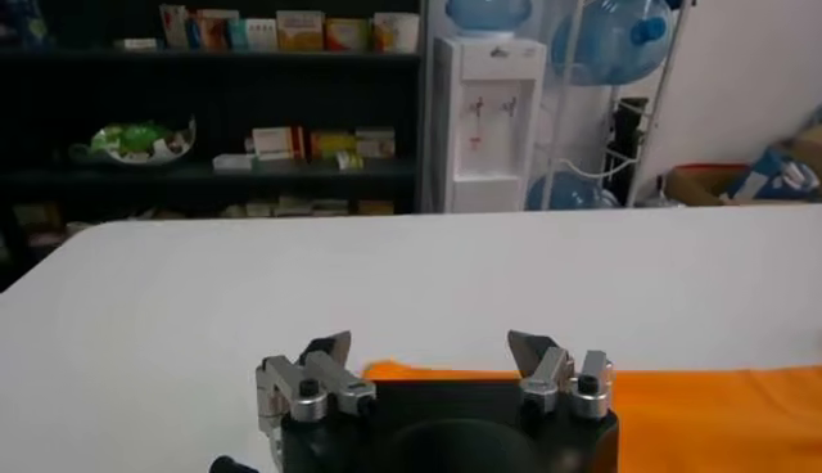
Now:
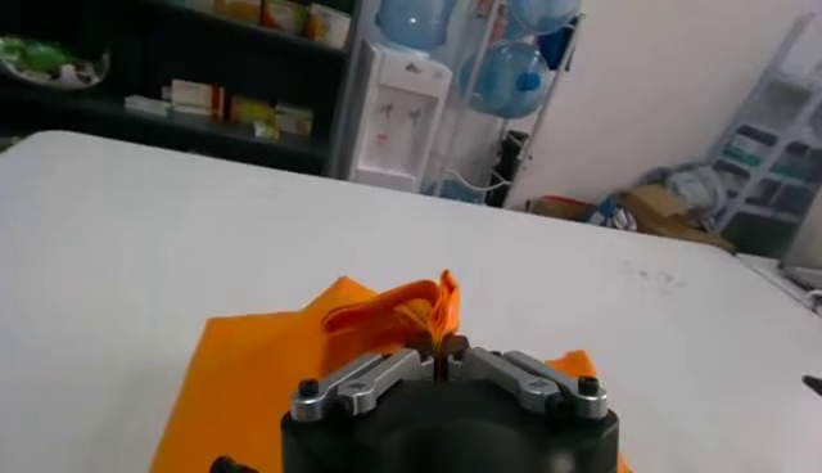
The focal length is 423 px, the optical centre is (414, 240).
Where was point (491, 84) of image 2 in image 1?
[592, 47]
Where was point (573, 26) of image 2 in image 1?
out of view
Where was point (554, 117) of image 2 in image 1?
[675, 70]
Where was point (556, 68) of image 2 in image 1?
[680, 6]
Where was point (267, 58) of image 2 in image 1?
[339, 84]
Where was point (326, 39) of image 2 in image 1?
[396, 46]
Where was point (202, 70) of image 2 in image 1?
[279, 112]
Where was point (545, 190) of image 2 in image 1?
[676, 161]
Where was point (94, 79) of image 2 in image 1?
[185, 147]
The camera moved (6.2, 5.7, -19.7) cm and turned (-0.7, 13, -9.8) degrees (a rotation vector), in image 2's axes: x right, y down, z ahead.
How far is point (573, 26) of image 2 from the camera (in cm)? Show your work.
Match in image 1: out of view, so can't triangulate
Depth ≈ 153.5 cm
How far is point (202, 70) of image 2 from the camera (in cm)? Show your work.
Match in image 1: (279, 112)
Lens distortion: small
Corrected for the turn = (279, 112) rotated by (0.7, -13, 9.8) degrees = (191, 61)
Parallax in x = 191 - 202 = -11 px
Pixels from centre = 191 - 414 = -223 px
Depth = (focal length × move right - pixels from centre × move ahead) / parallax = (423 × 6.2 - (-223) × (-19.7)) / (-11) = (2622.6 - 4393.1) / (-11) = -1770.5 / (-11) = 161.0 cm
